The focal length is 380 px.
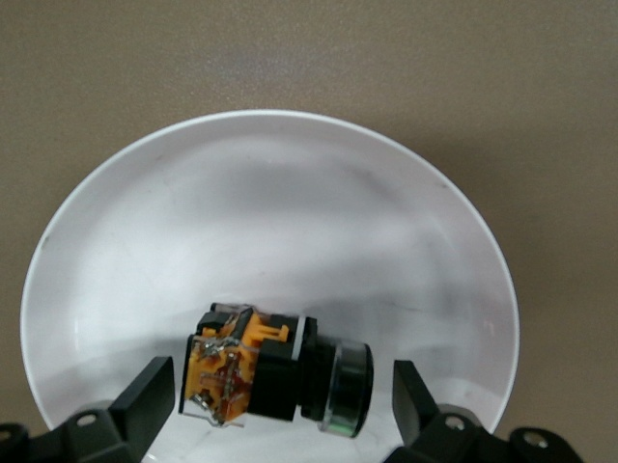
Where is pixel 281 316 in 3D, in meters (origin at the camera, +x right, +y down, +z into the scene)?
(-0.012, 0.034, 0.153)

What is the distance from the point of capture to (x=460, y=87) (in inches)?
5.26

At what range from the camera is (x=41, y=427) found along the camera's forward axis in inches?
6.73

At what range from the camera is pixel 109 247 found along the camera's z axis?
5.71 inches

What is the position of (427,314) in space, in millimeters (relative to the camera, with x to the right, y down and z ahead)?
(48, 34, 156)

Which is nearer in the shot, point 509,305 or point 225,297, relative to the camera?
point 509,305

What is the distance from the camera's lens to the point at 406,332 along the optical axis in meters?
0.16

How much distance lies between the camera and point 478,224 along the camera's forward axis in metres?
0.12

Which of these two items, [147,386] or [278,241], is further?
[278,241]

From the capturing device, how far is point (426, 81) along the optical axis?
13.3cm

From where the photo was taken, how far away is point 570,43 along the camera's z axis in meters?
0.13

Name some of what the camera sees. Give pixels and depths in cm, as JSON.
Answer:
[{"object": "orange switch", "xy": [250, 367], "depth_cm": 13.0}]

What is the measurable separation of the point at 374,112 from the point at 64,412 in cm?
16.9

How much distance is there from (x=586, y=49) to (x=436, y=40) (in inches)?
2.09

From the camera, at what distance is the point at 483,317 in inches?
5.71

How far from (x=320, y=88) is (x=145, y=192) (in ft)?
0.24

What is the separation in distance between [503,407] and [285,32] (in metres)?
0.16
